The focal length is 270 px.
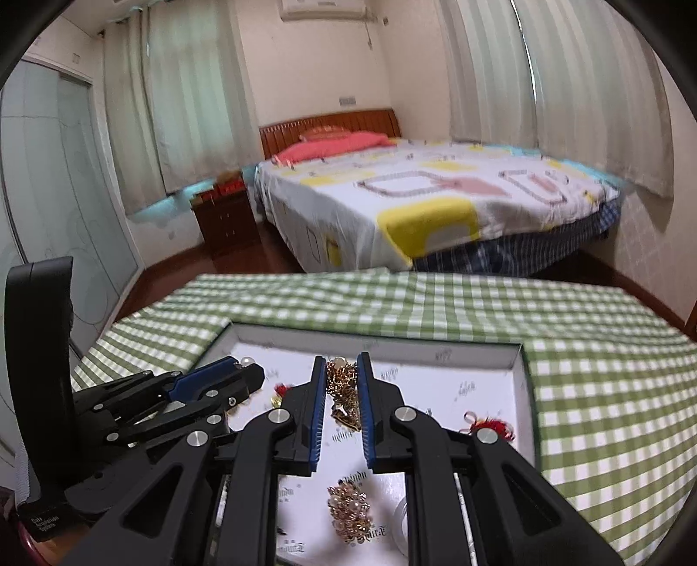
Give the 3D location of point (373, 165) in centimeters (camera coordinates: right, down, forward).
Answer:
(13.8, -54.3, 98.8)

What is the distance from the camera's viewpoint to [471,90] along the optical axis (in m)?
1.245

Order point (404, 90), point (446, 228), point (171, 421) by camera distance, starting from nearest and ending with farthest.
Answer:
point (171, 421)
point (446, 228)
point (404, 90)

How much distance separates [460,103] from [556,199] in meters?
1.362

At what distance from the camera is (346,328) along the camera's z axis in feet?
0.979

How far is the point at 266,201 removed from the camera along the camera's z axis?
1708 mm

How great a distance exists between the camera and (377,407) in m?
0.083

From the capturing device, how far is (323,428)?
212 millimetres

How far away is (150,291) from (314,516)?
2236 mm

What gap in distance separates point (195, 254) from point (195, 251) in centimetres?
2.2

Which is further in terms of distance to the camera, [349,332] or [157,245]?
[157,245]

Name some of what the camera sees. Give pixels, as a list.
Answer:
- red knotted charm (490, 424)

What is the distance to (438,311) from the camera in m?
0.326

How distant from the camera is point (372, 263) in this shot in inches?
17.92

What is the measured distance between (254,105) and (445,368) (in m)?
2.376

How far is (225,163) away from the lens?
1.914 meters

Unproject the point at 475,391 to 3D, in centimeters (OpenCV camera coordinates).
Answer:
(12.3, 8.5, 21.0)

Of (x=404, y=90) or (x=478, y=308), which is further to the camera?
(x=404, y=90)
